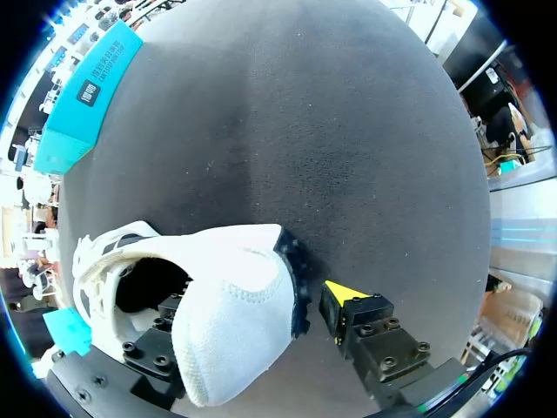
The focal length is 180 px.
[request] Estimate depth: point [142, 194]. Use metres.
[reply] Around 0.178 m.
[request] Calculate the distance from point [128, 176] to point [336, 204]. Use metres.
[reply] It's about 0.255 m.
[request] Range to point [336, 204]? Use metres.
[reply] Maybe 0.147 m.
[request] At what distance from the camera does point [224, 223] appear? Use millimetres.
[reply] That's 160 mm.
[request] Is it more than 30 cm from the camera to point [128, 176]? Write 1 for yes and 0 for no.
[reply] 0
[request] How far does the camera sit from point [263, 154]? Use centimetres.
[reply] Point [263, 154] sits about 15.9 cm away.
